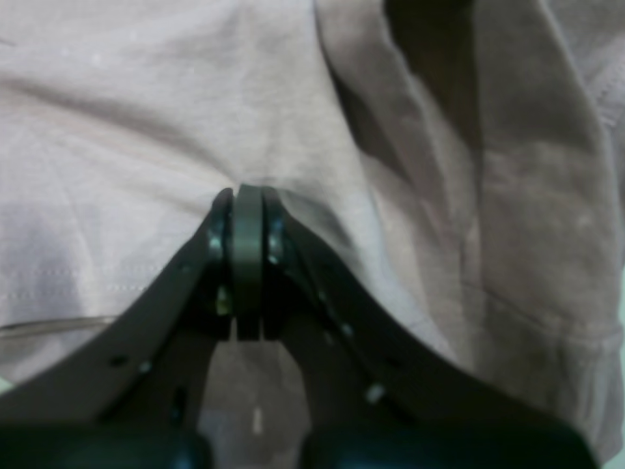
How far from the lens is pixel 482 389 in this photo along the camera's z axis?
0.181 ft

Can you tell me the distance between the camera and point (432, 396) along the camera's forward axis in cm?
5.3

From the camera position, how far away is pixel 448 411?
1.98 inches

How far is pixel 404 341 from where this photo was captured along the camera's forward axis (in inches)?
2.55

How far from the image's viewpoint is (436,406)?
5.1 cm

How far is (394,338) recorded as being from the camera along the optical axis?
0.065 m

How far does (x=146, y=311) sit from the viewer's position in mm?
67

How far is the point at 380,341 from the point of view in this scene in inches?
2.50
